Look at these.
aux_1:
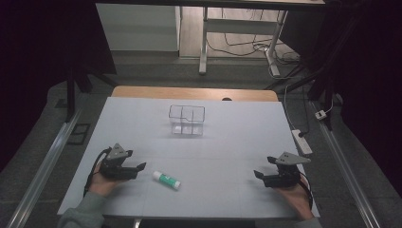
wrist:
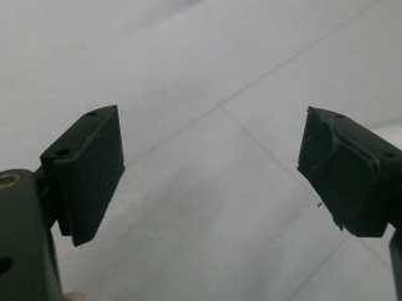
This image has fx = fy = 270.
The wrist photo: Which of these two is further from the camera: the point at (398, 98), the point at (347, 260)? the point at (398, 98)
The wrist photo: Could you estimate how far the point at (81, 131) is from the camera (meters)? ~0.086m
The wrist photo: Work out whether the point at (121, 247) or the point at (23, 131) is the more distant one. the point at (23, 131)
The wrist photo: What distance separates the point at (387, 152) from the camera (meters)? ~0.076m
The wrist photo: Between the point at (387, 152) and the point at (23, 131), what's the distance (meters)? ~0.164m
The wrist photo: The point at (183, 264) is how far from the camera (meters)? ~0.117m
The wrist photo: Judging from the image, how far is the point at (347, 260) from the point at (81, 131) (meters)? ~0.121m
